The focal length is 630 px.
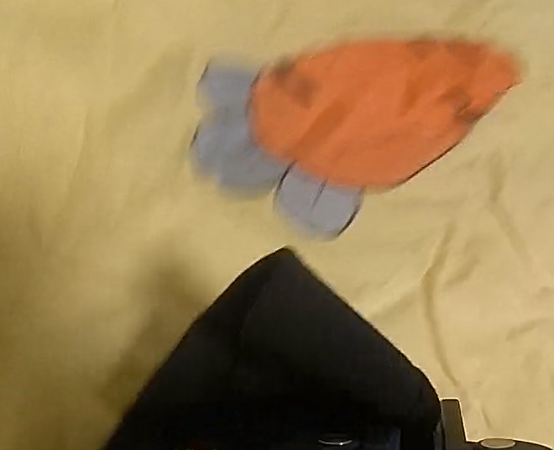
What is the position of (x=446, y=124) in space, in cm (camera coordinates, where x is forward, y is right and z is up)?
(31.0, 8.5, 5.2)

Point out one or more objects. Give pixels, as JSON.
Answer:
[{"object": "pants", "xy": [306, 352]}]

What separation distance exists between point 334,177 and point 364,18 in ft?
0.38

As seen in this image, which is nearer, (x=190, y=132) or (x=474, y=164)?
(x=190, y=132)

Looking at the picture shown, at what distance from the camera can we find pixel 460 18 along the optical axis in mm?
366

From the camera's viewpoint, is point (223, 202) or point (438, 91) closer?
point (223, 202)

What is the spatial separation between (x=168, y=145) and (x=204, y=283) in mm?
59

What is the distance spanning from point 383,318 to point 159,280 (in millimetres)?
87

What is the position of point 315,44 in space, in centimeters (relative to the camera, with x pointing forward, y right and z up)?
(30.5, 1.6, 9.0)

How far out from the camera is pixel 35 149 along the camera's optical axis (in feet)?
0.73

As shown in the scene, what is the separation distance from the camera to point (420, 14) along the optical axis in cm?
35.1

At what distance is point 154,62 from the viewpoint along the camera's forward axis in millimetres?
263

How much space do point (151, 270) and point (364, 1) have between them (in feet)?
0.68

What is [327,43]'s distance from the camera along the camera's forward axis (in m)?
0.31

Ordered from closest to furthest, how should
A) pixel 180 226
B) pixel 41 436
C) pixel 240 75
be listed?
pixel 41 436, pixel 180 226, pixel 240 75

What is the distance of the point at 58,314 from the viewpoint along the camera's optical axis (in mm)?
198

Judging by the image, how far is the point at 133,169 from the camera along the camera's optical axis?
235mm

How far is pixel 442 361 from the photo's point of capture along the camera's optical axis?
0.789 ft
